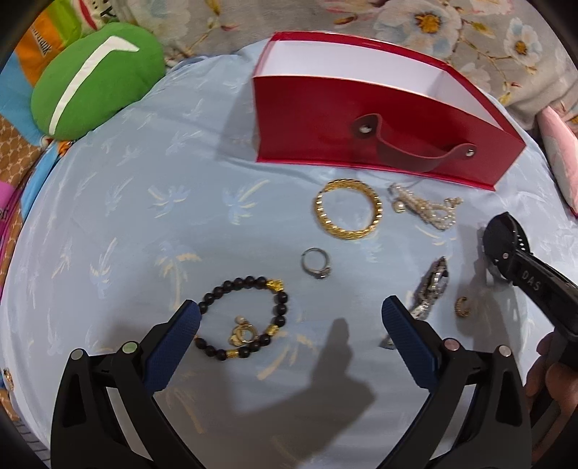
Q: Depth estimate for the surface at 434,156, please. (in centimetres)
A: 18.7cm.
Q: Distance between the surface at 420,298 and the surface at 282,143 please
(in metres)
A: 0.179m.
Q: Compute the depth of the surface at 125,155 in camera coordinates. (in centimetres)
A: 23.4cm.
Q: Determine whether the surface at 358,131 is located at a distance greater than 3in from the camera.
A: Yes.
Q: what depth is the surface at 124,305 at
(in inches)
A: 5.5in.
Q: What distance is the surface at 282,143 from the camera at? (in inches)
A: 7.8in.
